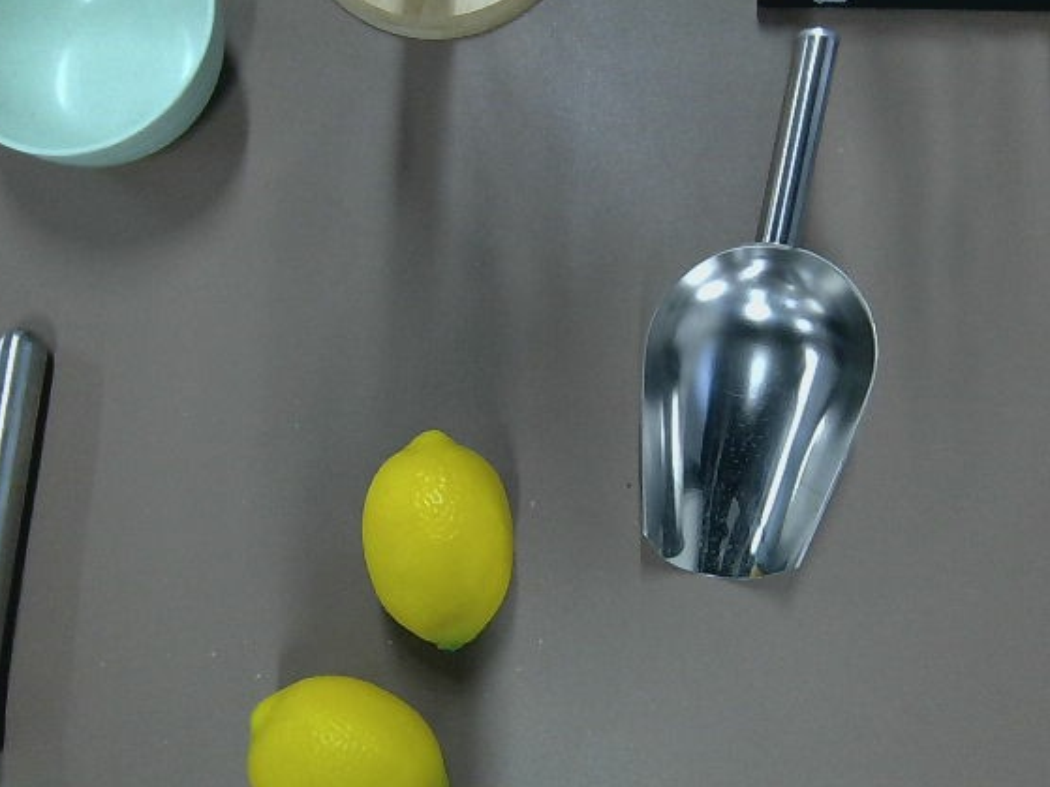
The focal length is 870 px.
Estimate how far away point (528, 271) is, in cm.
42.3
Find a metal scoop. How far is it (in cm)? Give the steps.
Position in the image: (761, 342)
Edge pixels: (686, 274), (874, 341)
Size in pixels = sqrt((874 - 686)^2 + (341 - 274)^2) = 200 px
Real size: about 8.3 cm
Distance = focal length * real size / size in pixels = 870 * 8.3 / 200 = 36.1 cm
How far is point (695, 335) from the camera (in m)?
0.377
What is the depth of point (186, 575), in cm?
41.9
